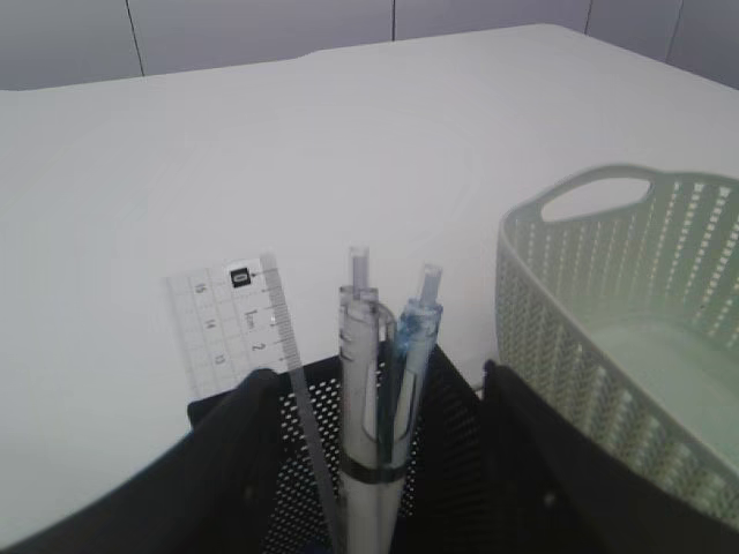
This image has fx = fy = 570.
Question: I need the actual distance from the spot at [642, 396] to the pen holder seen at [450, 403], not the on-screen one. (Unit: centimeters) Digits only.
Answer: 6.0

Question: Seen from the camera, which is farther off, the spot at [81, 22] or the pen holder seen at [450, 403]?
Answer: spot at [81, 22]

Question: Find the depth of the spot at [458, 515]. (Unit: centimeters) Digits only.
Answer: 17.2

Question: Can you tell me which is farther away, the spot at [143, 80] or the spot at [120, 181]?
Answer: spot at [143, 80]

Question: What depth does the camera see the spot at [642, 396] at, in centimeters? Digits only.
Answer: 17.3

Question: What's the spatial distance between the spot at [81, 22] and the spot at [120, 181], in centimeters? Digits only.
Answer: 40.5

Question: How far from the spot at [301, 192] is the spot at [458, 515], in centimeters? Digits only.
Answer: 32.6

